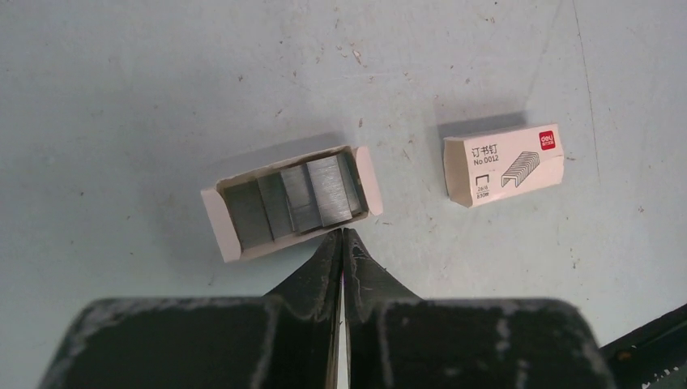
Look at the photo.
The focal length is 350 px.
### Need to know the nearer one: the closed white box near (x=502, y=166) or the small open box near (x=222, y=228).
From the camera's viewpoint, the closer of the closed white box near (x=502, y=166) and the small open box near (x=222, y=228) is the small open box.

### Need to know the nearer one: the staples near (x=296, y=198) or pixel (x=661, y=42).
From the camera's viewpoint, the closer of the staples near (x=296, y=198) and pixel (x=661, y=42) is the staples near (x=296, y=198).

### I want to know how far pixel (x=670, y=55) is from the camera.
The estimated depth of pixel (x=670, y=55) from the camera is 21 cm.

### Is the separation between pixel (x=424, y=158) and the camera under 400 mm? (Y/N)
Y.

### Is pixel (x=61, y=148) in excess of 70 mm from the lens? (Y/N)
Y.

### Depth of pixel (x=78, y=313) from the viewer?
The camera is separated from pixel (x=78, y=313) by 13 cm.

